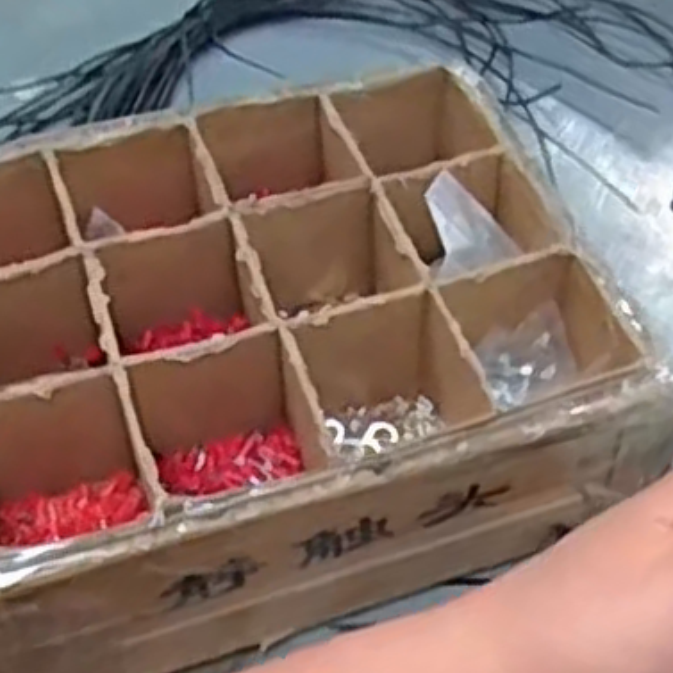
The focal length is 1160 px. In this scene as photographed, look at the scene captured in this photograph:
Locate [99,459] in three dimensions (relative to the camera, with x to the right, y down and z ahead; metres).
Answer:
(-0.113, 0.060, 0.566)

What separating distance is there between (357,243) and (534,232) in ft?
0.319

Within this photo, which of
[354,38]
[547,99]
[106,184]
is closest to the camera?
[106,184]

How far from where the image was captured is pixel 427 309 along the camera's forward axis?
574 millimetres

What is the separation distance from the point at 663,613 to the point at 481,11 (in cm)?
68.3

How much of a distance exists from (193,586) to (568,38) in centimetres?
53.8

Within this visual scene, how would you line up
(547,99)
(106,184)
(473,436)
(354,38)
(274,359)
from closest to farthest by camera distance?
(473,436)
(274,359)
(106,184)
(547,99)
(354,38)

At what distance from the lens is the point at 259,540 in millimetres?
492

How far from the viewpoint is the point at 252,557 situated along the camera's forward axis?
501mm

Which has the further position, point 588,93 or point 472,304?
point 588,93

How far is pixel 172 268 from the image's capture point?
614mm

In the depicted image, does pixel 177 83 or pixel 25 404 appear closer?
pixel 25 404

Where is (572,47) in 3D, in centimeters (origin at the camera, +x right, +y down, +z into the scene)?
(17.3, -21.1, 85.3)

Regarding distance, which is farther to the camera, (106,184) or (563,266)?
(106,184)

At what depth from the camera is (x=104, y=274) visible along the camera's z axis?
0.583 metres

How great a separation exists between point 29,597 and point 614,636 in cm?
26.8

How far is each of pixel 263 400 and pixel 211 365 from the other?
0.038 metres

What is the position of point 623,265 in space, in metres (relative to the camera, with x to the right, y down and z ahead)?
(0.180, -0.045, 0.721)

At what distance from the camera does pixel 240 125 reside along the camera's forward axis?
2.164ft

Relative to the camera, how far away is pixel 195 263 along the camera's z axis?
617mm

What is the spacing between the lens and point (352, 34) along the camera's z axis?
0.905 meters

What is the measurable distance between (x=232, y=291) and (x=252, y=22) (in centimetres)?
34.4

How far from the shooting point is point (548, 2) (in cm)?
89.9
